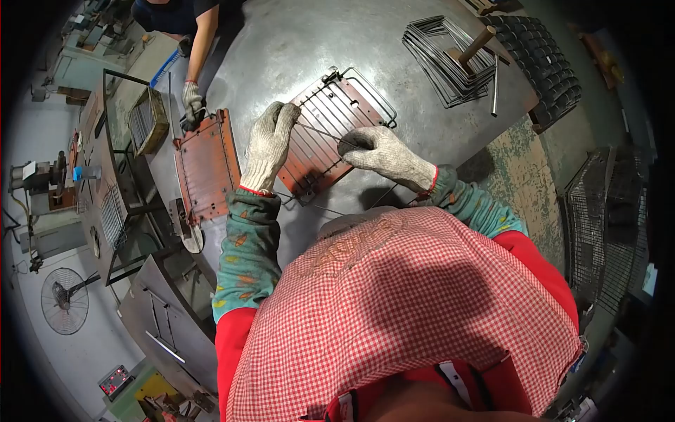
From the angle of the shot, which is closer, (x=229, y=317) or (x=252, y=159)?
(x=229, y=317)

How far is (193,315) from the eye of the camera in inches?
21.62

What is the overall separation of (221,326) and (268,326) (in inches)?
3.91

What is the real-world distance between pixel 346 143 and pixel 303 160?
0.779ft

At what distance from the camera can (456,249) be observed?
7.35 inches

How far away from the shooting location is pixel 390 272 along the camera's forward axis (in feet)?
0.617

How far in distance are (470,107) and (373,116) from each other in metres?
0.302

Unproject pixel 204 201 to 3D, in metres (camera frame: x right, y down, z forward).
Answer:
(-0.400, -0.041, 0.590)

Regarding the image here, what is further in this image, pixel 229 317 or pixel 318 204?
pixel 318 204

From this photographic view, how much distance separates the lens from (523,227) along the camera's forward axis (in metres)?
0.242

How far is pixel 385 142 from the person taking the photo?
0.288 metres

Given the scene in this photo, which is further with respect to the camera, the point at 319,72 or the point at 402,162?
the point at 319,72

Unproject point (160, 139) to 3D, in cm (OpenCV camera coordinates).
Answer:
(-65.2, -28.2, 59.0)

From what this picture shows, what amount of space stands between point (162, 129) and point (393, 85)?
2.591ft

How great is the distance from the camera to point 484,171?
1.118 metres

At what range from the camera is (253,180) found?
29.9 centimetres

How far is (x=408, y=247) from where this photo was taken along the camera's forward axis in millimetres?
204

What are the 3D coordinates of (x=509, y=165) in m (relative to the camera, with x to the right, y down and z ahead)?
(1.196, -0.327, 1.070)

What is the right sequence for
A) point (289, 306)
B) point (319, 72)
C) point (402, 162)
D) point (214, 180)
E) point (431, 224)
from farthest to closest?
1. point (214, 180)
2. point (319, 72)
3. point (402, 162)
4. point (431, 224)
5. point (289, 306)

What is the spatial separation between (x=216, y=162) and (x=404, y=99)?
561 mm

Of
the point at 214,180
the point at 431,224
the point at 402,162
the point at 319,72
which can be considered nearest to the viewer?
the point at 431,224

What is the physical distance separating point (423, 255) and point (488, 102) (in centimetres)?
60.3

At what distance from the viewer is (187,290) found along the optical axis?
5.033 ft
